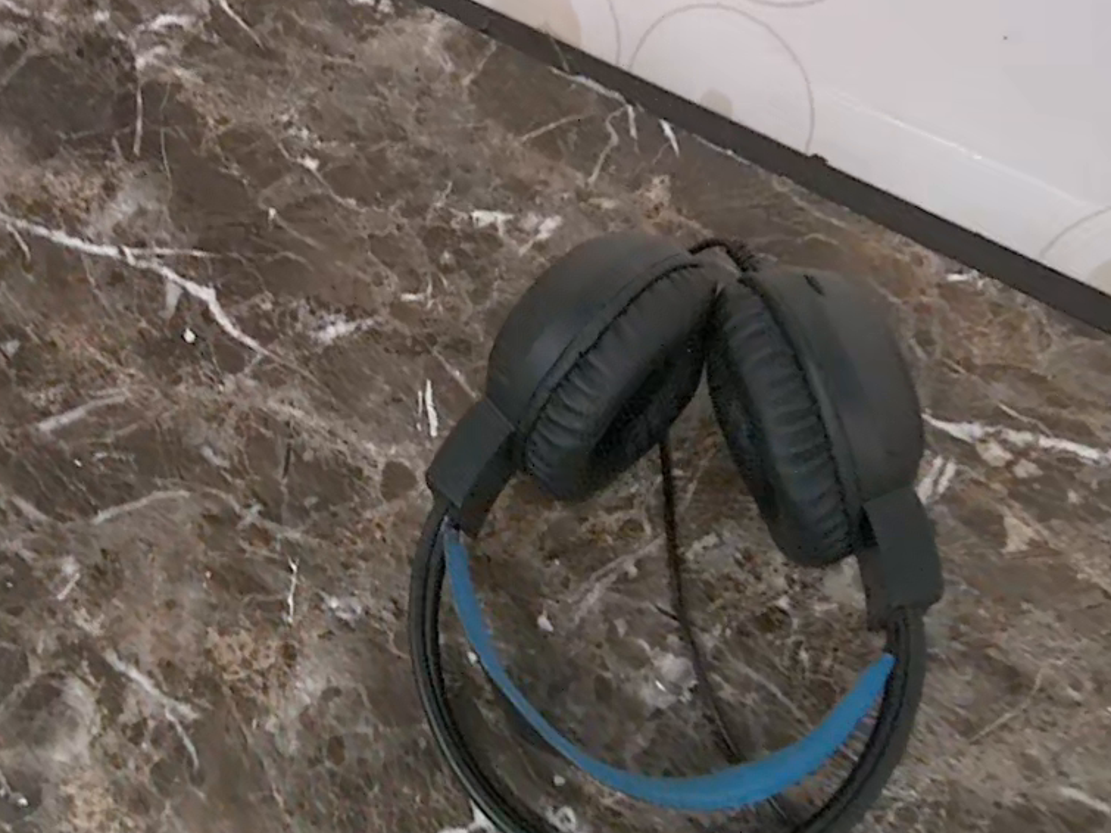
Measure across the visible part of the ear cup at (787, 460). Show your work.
Real size ≈ 9.6 cm
Edge pixels: (721, 294), (829, 564)
Apparent size = √((829 - 721)² + (564 - 294)²) = 291 px
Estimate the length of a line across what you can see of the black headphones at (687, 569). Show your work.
Real size ≈ 17.6 cm
Edge pixels: (422, 538), (937, 599)
Apparent size = √((937 - 422)² + (599 - 538)²) = 519 px
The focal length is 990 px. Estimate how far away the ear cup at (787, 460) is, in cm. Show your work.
Distance from the camera = focal length × real size / apparent size = 990 × 9.6 / 291 = 32.7 cm
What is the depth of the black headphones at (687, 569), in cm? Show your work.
Distance from the camera = focal length × real size / apparent size = 990 × 17.6 / 519 = 33.6 cm
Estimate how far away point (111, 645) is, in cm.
39.9
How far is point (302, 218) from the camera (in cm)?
48.1
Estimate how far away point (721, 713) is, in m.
0.38
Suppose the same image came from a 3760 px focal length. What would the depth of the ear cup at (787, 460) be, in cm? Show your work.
Distance from the camera = focal length × real size / apparent size = 3760 × 9.6 / 291 = 124.0 cm
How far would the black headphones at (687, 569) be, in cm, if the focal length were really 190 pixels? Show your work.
Distance from the camera = focal length × real size / apparent size = 190 × 17.6 / 519 = 6.4 cm
